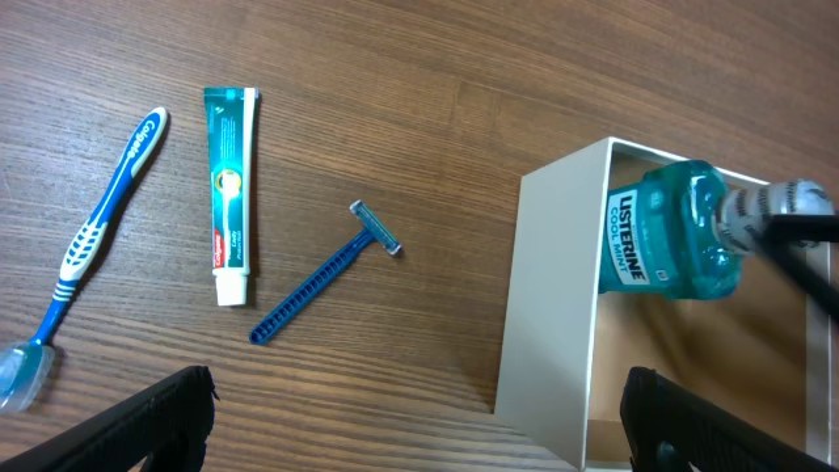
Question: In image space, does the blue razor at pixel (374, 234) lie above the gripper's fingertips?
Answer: Yes

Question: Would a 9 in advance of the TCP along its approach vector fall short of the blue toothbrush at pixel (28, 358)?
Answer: No

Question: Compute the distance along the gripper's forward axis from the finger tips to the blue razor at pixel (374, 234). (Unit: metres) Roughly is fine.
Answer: 0.19 m

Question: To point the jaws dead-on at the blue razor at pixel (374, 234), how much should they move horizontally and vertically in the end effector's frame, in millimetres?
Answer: Left: 31 mm, down: 54 mm

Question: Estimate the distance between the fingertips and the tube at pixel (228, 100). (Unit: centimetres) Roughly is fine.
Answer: 25 cm

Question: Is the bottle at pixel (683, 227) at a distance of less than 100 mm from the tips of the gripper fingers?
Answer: No

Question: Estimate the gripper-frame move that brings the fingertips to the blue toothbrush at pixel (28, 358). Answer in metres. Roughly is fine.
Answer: Left: 0.21 m, down: 0.09 m, forward: 0.10 m

